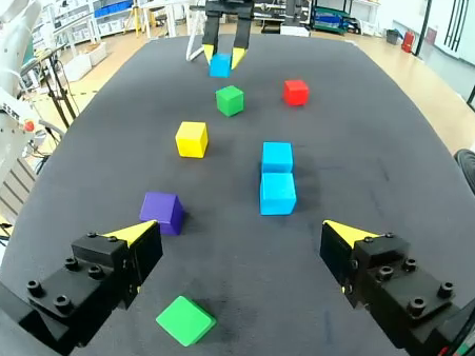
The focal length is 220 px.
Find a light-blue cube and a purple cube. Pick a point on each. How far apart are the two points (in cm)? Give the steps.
Light-blue cube: pixel (278, 191), depth ~ 19.7 cm
Purple cube: pixel (161, 206), depth ~ 18.0 cm
Difference in the image plane ~ 10.4 cm
Depth difference = 19.7 - 18.0 = 1.7 cm
Total distance = sqrt(difference in the image plane**2 + depth difference**2) = sqrt(10.4**2 + 1.7**2) = 10.5 cm
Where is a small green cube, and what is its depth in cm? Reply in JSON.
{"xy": [186, 322], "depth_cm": 11.2}
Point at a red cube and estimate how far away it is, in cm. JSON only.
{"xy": [297, 91], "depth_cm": 33.0}
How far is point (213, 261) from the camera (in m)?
0.175
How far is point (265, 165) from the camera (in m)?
0.225
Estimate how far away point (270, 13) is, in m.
3.152
